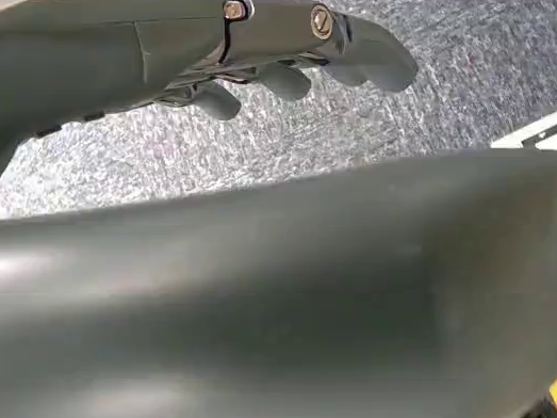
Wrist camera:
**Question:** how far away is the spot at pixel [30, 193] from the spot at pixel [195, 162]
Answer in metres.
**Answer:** 0.420 metres

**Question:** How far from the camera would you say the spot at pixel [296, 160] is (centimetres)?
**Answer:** 65.4 centimetres

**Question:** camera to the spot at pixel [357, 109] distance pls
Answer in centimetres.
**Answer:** 61.5 centimetres

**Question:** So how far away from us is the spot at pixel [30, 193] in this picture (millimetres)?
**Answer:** 930 millimetres

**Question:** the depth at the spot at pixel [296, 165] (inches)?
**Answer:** 25.8 inches

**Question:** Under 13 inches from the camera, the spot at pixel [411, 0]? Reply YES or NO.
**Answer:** NO

